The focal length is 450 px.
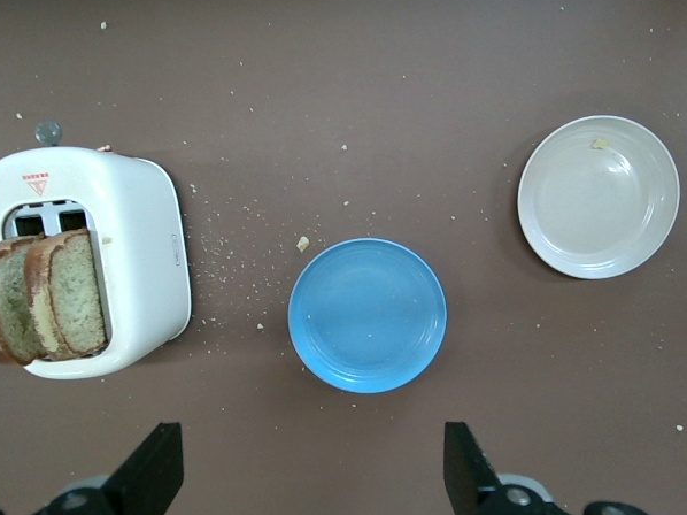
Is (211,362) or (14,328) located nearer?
(14,328)

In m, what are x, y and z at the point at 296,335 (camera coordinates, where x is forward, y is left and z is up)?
(0.561, 0.059, -0.098)

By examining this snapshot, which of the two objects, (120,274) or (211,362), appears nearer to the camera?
(120,274)

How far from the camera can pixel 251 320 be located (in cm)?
58.1

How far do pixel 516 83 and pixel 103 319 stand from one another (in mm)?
535

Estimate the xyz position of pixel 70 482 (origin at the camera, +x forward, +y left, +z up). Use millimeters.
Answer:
(604, 377, -310)

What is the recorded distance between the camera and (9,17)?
0.544 metres

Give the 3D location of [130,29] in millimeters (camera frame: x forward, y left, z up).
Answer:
(546, 262, 280)

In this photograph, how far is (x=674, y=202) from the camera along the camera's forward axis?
53.6cm

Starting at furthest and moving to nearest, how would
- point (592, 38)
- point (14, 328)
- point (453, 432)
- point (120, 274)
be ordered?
point (592, 38), point (120, 274), point (14, 328), point (453, 432)

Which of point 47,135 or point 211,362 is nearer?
point 47,135

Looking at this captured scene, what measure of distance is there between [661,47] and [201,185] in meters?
0.592

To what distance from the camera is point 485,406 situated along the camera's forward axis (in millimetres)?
590

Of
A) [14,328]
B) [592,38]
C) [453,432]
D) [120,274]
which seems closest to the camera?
[453,432]

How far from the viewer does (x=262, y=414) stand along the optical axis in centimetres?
59.3

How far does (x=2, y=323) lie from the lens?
35.9cm

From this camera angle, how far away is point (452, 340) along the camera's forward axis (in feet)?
1.908

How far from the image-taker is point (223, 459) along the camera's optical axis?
60.0cm

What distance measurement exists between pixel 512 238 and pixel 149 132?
0.478m

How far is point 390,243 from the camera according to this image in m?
0.548

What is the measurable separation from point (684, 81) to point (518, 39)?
8.29 inches

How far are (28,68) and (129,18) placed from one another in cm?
14.1

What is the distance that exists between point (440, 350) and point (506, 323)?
92mm
